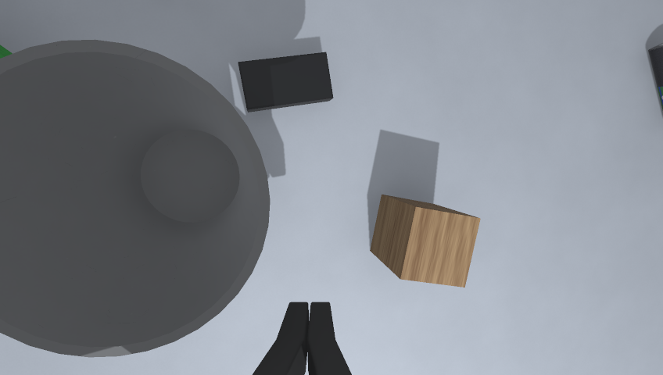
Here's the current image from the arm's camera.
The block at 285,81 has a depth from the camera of nineteen centimetres.
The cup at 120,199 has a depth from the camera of seventeen centimetres.
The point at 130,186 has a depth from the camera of eighteen centimetres.
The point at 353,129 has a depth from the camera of twenty-two centimetres.
